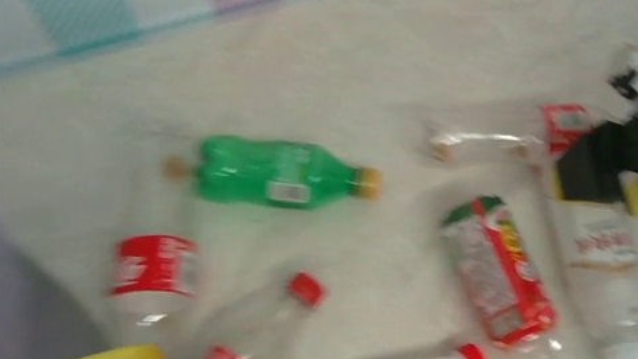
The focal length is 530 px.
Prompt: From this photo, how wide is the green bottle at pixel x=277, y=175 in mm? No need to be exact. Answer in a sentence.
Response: Width-wise, the green bottle at pixel x=277, y=175 comes in at 60 millimeters.

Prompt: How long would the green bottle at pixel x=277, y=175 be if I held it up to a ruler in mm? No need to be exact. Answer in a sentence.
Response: The longest measurement of the green bottle at pixel x=277, y=175 is around 159 millimeters.

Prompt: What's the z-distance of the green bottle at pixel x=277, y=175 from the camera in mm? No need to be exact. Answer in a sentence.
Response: From where the picture was taken, the green bottle at pixel x=277, y=175 is about 454 millimeters away.

